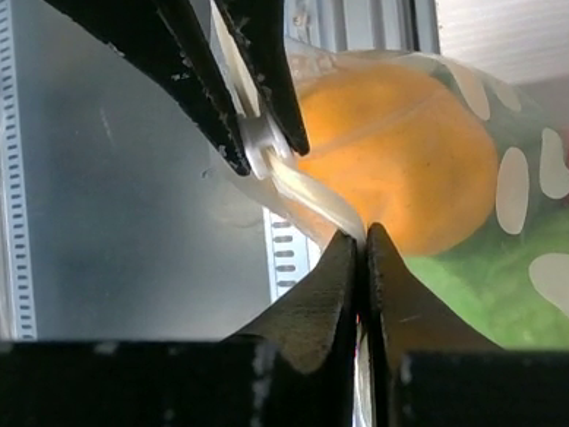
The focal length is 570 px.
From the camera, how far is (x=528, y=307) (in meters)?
0.206

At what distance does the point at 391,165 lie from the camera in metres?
0.180

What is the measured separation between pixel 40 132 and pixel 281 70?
58.4 centimetres

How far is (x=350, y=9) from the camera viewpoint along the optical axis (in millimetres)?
394

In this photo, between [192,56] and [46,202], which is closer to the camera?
[192,56]

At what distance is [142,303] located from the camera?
1.800 ft

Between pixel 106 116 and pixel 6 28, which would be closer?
pixel 106 116

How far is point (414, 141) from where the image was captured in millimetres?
182

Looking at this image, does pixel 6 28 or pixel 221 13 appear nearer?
pixel 221 13

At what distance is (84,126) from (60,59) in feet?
0.265

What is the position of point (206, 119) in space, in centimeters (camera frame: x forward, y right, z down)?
(12.3, -1.6, -2.0)

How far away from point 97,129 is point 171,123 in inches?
4.17

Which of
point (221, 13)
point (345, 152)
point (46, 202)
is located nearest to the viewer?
point (221, 13)

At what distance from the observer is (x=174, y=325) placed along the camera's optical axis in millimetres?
523

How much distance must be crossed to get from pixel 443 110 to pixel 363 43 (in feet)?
0.706

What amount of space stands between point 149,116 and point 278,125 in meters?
0.418

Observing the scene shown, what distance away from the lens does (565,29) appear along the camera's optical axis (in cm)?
30.4

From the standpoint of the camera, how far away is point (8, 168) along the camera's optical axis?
0.678 metres

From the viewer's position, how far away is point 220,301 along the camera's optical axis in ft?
1.594

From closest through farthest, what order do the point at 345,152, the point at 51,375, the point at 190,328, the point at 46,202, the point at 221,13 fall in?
1. the point at 51,375
2. the point at 221,13
3. the point at 345,152
4. the point at 190,328
5. the point at 46,202

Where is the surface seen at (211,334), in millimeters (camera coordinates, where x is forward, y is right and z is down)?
(495, -60, 101)

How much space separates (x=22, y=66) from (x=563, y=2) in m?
0.565

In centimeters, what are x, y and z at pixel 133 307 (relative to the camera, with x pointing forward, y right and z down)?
(55.6, -13.8, 8.7)
